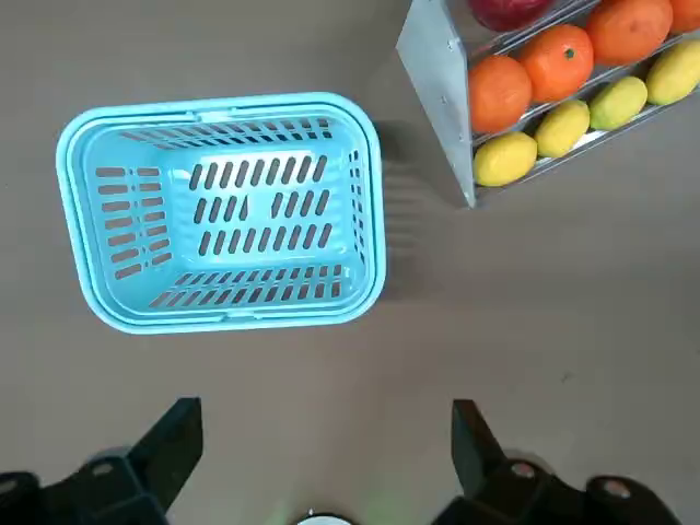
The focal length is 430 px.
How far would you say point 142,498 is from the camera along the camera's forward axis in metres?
0.081

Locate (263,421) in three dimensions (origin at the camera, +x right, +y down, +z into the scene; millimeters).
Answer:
(-141, 243, 672)

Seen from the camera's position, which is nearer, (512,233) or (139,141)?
(139,141)

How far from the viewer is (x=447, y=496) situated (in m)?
0.700

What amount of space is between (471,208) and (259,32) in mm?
371

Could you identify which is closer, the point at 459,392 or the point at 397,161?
the point at 397,161

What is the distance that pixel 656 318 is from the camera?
0.633 metres

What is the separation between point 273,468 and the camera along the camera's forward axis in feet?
2.261

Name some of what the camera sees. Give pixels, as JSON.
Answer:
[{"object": "clear stand", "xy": [434, 86]}]

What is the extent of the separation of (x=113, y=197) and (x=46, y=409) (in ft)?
1.379

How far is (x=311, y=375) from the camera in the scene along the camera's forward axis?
654 millimetres

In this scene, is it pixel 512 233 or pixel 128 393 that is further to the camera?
pixel 128 393

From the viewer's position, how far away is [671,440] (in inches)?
26.59

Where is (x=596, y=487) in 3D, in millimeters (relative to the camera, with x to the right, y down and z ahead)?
(53, 48, 91)

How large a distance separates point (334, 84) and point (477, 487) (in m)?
0.552

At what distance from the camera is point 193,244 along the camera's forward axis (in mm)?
613

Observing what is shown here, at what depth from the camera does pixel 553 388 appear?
657 millimetres

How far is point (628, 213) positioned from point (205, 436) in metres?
0.724
